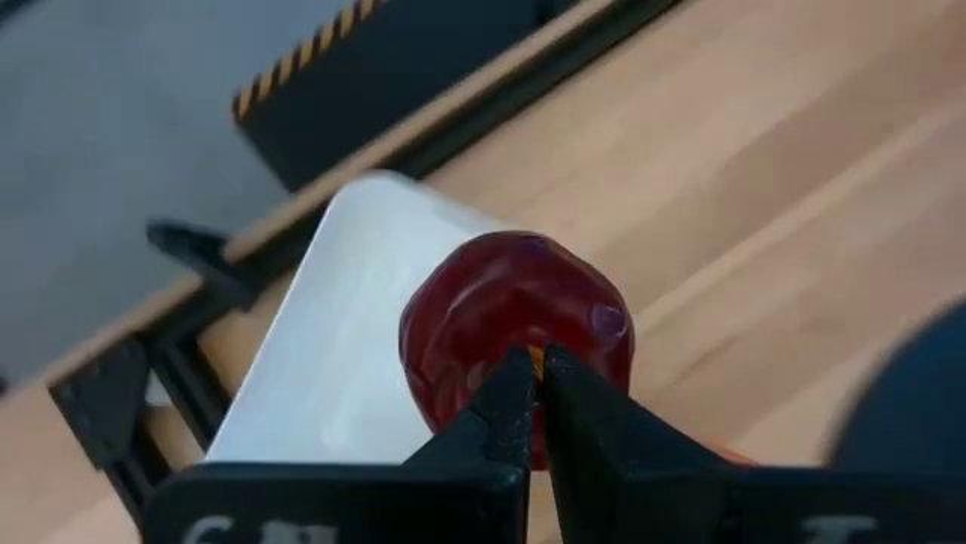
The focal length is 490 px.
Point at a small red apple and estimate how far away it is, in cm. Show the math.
Pixel: (513, 324)
Edge pixels: (401, 345), (621, 298)
Size in the image = sqrt((621 - 401)^2 + (345 - 298)^2) = 225 px
Actual size ≈ 6.1 cm
Distance = focal length * actual size / size in the image = 490 * 6.1 / 225 = 13.3 cm
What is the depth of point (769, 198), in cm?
30.7
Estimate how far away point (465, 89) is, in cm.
30.7
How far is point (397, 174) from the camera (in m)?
0.31
